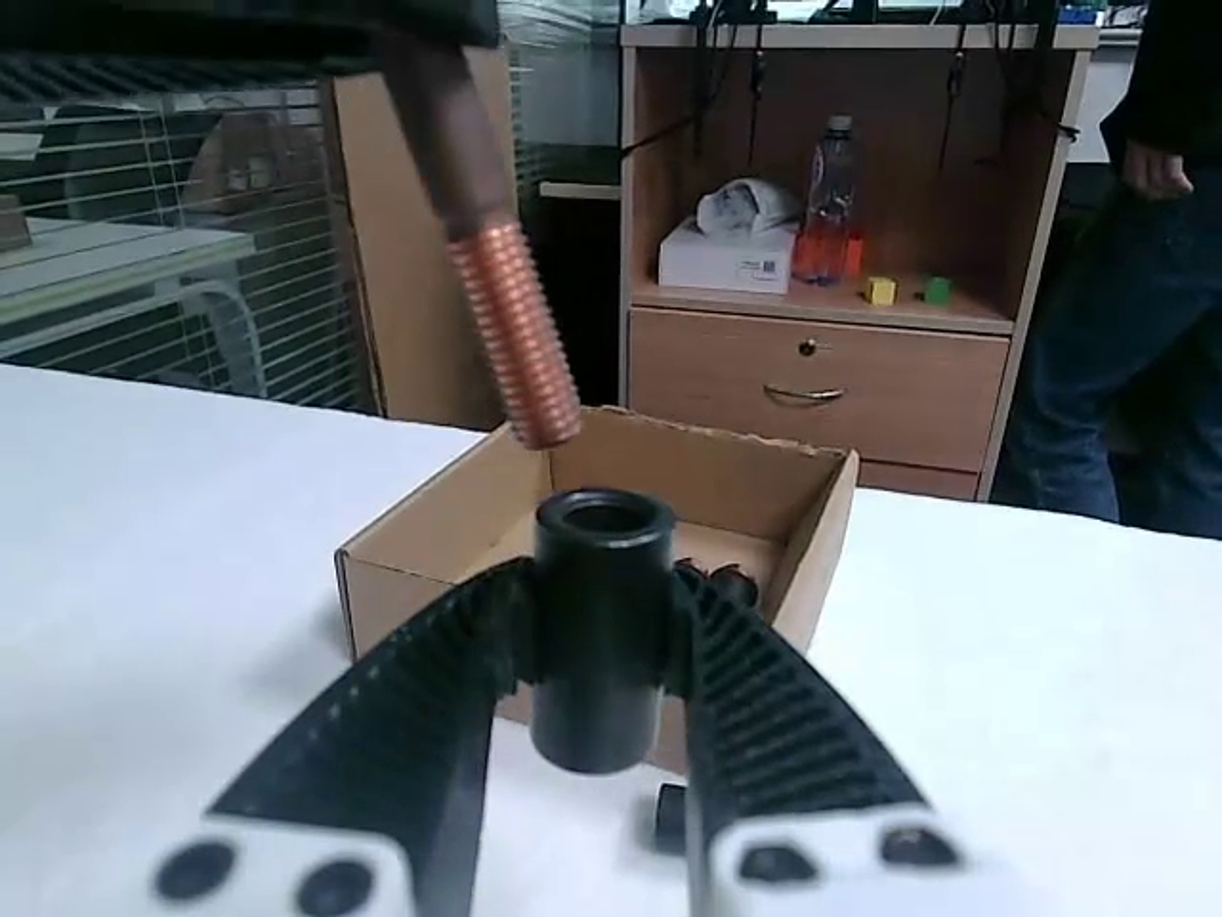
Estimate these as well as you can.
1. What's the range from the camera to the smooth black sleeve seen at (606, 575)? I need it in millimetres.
Estimated at 122 millimetres.
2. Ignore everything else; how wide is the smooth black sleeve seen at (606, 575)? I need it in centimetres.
Close to 2 centimetres.
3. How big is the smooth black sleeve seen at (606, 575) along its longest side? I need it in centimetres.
4 centimetres, roughly.
